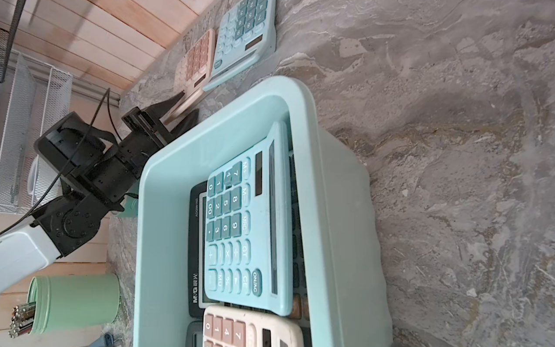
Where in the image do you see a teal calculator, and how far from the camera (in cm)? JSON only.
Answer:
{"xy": [247, 17], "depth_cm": 44.7}

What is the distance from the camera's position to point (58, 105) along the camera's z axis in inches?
26.64

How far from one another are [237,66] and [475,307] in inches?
14.02

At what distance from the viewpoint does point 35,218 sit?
0.34 meters

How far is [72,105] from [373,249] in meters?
0.85

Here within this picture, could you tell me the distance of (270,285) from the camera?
19.4 centimetres

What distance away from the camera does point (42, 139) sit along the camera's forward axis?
34.6cm

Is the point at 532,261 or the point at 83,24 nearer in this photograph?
the point at 532,261

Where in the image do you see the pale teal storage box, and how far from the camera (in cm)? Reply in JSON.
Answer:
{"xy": [161, 300], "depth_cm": 27.3}

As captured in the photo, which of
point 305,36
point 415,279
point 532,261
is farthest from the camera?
point 305,36

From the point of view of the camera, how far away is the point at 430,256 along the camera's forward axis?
25.1 centimetres

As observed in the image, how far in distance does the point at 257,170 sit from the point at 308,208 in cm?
8.1

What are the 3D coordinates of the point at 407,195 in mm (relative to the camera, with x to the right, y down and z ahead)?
(115, 20, 272)

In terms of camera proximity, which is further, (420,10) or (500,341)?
(420,10)

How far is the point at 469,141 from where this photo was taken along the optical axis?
250 mm

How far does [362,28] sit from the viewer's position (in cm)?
33.6

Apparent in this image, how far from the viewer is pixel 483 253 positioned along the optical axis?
0.751 feet

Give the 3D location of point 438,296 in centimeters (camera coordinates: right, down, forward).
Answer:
(13.0, 9.4, 24.1)

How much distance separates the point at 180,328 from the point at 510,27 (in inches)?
14.75
